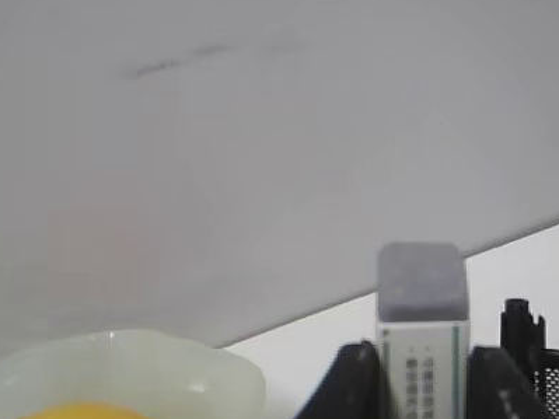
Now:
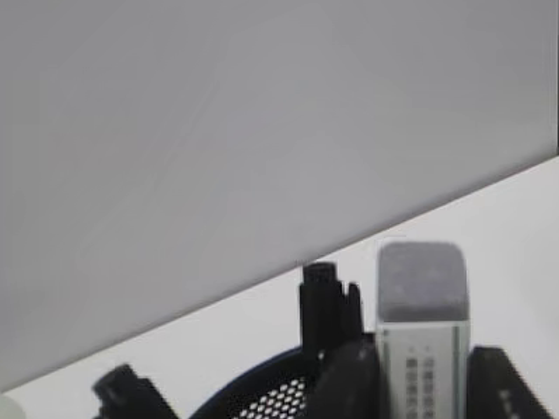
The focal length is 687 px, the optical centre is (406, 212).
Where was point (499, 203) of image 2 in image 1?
out of view
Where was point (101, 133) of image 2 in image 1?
[311, 163]
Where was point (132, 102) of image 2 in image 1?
[335, 140]
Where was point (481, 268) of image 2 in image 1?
out of view
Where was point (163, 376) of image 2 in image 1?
hidden
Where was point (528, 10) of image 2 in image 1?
out of view
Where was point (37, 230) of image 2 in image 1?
[256, 232]
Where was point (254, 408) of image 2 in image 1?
hidden
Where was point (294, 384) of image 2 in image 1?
hidden
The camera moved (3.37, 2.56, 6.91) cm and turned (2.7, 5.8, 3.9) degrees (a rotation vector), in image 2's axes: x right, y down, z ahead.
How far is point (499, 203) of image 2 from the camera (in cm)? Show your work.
Match in image 1: out of view, so can't triangulate
Depth: about 34.7 cm
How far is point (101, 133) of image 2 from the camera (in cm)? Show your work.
Match in image 1: (311, 163)
Lens distortion: small
Corrected for the turn = (311, 163) rotated by (-2.7, -5.8, -3.9) degrees = (237, 204)
Disparity in x = 237 - 101 = 136 px
Pixels from centre = 237 - 406 = -169 px
Depth = (focal length * move right - pixels from centre * move ahead) / disparity = (687 * 3.37 - (-169) * 6.91) / 136 = (2315.19 - (-1167.79)) / 136 = 3482.98 / 136 = 25.6 cm
